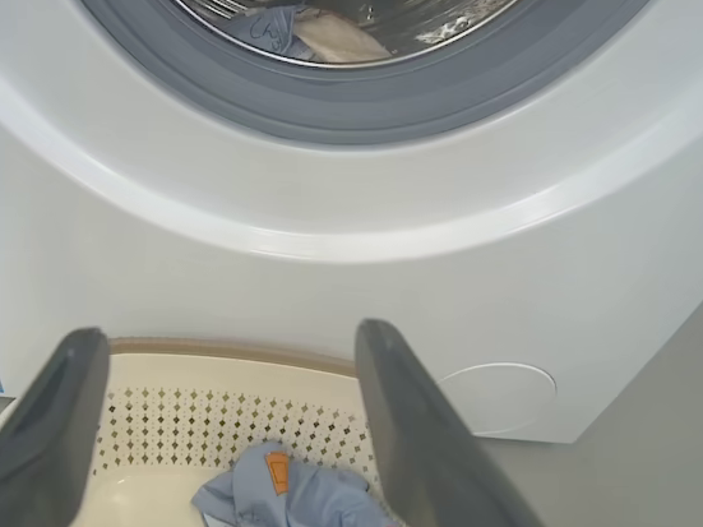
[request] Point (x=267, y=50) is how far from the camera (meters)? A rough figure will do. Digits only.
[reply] 0.34
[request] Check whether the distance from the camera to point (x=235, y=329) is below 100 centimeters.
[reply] Yes
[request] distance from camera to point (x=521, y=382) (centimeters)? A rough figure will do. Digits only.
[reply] 52
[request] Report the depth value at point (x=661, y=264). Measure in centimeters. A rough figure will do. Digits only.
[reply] 43
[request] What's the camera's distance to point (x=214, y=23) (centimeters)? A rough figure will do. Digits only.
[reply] 33
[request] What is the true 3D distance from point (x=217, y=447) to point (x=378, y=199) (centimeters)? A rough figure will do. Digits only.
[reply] 24
